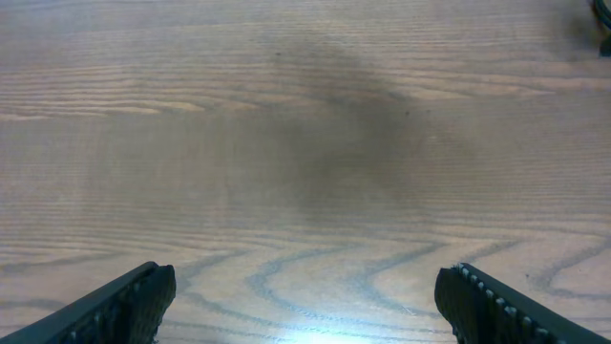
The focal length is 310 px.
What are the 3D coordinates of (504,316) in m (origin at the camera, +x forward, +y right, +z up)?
(0.073, 0.047, -0.034)

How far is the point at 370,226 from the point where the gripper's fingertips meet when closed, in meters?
0.27

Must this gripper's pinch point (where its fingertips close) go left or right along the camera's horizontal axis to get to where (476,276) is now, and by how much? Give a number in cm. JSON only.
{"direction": "right", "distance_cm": 4.8}

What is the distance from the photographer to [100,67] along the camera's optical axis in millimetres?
440

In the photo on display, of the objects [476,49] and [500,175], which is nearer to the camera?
[500,175]

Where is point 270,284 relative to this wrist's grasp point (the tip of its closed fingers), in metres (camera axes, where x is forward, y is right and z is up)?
(0.244, -0.040, -0.089)

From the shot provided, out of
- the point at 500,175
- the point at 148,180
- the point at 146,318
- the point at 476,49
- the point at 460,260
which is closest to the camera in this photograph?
the point at 146,318

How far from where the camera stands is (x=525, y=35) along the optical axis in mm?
414

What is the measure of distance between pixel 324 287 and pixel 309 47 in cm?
31.2

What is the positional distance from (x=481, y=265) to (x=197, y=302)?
31.2 centimetres

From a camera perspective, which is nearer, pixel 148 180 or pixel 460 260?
pixel 460 260

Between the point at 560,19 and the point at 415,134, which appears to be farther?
the point at 560,19

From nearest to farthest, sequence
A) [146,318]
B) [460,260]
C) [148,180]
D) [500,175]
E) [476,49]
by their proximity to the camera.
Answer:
[146,318]
[460,260]
[500,175]
[148,180]
[476,49]

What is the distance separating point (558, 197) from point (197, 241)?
0.42 metres

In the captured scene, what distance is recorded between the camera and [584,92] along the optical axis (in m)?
0.38

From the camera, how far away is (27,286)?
1.166 feet

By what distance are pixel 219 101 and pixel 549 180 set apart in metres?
0.41

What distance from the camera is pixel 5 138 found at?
0.41 metres

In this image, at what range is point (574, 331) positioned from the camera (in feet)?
0.20

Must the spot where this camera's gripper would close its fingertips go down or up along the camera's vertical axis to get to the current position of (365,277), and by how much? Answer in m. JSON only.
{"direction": "down", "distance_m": 0.080}

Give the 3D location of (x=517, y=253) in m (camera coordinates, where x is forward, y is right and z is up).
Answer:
(0.332, 0.227, -0.088)

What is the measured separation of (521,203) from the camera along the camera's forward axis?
34.8cm

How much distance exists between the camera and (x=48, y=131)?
1.358ft

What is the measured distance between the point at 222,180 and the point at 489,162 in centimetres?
31.9

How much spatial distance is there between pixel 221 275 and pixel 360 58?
0.33 m

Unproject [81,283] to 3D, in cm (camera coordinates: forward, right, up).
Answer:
(35.2, -26.0, -12.7)

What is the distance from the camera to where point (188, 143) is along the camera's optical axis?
1.296 feet
